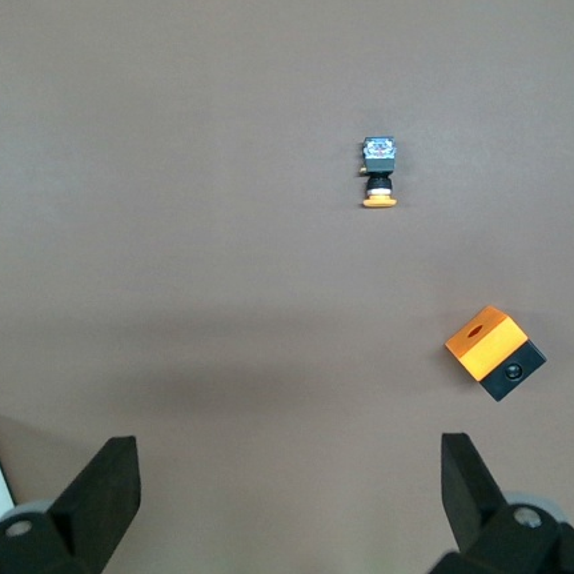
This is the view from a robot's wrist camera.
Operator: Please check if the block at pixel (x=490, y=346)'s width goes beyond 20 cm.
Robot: nope
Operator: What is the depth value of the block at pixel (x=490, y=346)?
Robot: 550 mm from the camera.
